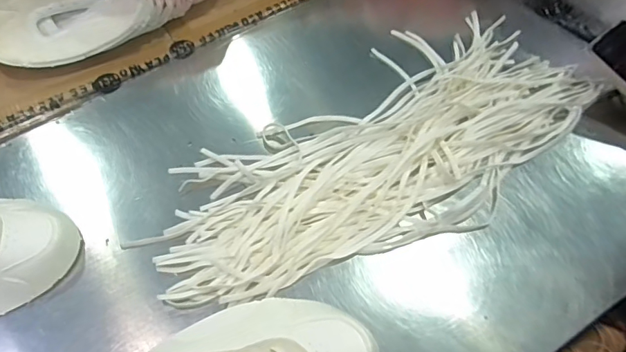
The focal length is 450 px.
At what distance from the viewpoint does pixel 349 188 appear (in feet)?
1.58

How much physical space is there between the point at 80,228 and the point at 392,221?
316 millimetres

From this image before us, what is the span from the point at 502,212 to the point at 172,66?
1.366ft

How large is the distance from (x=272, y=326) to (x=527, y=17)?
0.55 metres

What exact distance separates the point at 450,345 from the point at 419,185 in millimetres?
149

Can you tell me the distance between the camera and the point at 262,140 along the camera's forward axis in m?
0.51

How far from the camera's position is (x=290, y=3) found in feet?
2.10

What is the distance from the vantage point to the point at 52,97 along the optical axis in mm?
511

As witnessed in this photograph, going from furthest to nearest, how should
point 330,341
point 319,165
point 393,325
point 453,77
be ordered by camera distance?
point 453,77 → point 319,165 → point 393,325 → point 330,341

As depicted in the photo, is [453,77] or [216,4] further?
[216,4]

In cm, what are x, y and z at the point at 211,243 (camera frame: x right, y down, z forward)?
(-10.2, 6.6, 43.8)

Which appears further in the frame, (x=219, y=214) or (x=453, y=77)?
(x=453, y=77)

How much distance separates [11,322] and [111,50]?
34.7cm

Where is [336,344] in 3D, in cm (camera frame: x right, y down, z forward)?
(1.5, 13.4, 37.3)

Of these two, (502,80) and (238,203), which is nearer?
(238,203)

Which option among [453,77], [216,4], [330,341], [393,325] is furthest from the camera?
[216,4]

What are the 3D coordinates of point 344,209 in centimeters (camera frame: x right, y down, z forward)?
(2.7, 3.2, 46.1)

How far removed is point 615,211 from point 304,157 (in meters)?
0.30

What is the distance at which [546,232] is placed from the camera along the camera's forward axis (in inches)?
19.22

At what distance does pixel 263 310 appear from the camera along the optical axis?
0.40 m

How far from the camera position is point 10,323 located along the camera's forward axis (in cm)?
38.0

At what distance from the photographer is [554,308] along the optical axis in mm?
455

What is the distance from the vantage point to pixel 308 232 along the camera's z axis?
1.452ft
